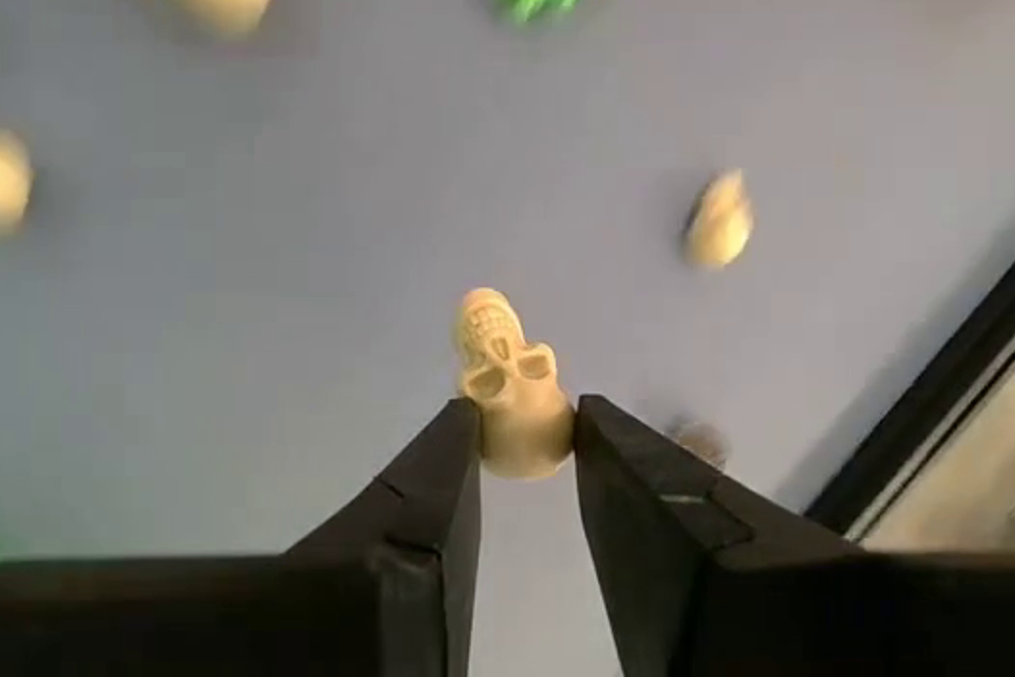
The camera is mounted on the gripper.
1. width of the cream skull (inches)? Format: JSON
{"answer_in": 0.6}
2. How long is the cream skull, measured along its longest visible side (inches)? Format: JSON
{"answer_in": 1.4}
